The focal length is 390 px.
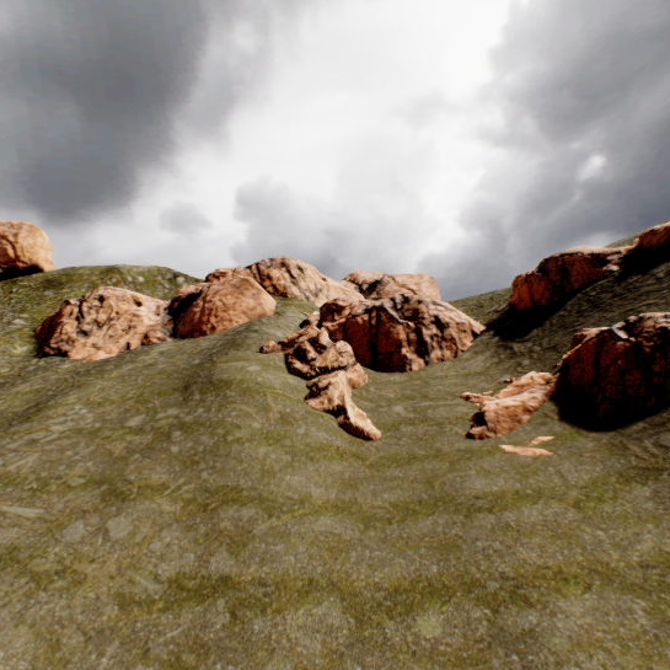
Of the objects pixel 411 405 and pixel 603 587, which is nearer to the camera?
pixel 603 587

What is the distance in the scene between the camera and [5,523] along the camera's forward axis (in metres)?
13.1

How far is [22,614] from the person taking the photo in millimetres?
10027

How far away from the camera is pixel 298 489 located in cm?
1391

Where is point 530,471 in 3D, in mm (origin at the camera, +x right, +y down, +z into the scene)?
(6565, 4583, 13214)

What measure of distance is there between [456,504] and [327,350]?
13479 mm

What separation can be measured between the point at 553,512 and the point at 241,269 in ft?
180

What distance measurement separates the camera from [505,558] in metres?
9.82

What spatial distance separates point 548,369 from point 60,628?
69.3 feet

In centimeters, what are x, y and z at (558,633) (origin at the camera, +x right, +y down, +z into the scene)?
(436, 581, 772)

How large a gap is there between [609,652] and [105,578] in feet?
39.2

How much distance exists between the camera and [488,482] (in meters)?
13.0

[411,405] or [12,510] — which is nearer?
[12,510]

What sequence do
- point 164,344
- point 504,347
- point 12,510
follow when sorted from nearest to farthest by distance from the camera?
point 12,510 < point 504,347 < point 164,344

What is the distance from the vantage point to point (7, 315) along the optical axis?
45.6 meters

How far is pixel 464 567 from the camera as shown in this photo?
32.4ft

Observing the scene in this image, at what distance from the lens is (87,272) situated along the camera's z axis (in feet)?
193

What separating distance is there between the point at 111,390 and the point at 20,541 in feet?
38.4

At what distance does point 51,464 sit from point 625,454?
69.2 feet

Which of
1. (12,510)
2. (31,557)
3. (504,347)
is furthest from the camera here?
(504,347)

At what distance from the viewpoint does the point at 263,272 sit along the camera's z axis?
58515mm

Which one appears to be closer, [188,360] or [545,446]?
[545,446]

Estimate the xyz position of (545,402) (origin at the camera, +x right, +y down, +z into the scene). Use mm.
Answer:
(9220, 2970, 17191)
